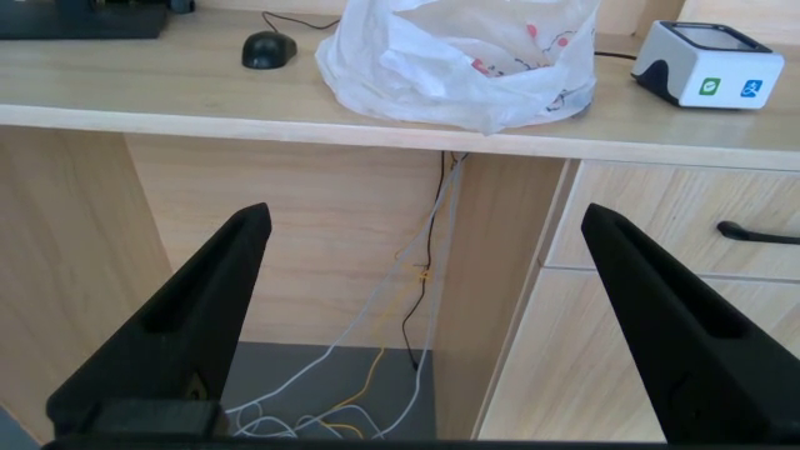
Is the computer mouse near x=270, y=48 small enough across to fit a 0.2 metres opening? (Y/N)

Y.

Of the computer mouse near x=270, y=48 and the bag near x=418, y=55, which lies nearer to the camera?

The bag.

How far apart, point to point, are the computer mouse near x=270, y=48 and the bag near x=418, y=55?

27.2 centimetres.

